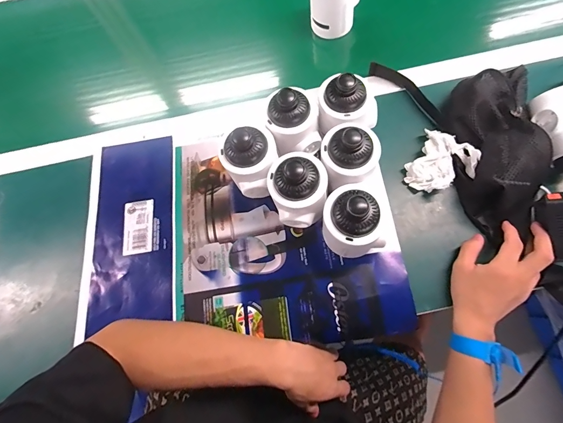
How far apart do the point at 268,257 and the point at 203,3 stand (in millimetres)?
554

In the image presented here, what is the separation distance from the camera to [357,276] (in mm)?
423

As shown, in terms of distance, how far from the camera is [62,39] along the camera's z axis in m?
0.658

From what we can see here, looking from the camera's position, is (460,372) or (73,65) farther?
(73,65)

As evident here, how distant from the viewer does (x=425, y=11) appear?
572 millimetres

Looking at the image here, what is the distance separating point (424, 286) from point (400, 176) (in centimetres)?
16.0

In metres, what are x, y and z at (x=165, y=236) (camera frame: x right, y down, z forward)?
(-0.172, 0.036, 0.481)

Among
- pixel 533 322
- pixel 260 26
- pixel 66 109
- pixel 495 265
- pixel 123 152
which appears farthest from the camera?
pixel 533 322

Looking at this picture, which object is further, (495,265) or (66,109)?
(66,109)

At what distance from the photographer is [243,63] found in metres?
0.693

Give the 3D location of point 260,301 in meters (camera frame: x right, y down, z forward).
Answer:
(-0.027, 0.120, 0.431)

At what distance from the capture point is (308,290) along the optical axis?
42.7cm

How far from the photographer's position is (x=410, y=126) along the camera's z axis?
18.65 inches

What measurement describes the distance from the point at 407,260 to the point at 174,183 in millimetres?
374

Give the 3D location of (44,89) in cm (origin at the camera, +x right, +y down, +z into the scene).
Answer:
(-52.7, -27.5, 71.4)

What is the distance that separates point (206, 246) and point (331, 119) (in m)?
0.257

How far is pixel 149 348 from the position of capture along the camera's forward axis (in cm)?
37.4

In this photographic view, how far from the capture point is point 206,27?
0.653m

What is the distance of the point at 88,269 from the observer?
486 mm

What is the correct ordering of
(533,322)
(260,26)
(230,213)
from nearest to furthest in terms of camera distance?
1. (230,213)
2. (260,26)
3. (533,322)

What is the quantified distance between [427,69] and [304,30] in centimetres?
28.4

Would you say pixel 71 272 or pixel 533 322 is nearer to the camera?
pixel 71 272

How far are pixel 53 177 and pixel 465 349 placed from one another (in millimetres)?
662
